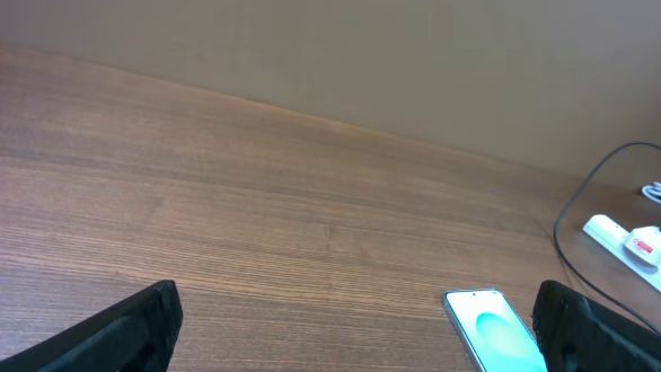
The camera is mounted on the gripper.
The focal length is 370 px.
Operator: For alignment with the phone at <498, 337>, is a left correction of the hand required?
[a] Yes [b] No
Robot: b
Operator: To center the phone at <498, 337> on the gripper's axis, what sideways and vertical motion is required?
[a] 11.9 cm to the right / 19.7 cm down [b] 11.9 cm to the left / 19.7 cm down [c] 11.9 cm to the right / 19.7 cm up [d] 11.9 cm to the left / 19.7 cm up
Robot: a
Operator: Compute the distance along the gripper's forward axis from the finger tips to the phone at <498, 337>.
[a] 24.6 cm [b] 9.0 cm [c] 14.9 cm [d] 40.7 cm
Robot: c
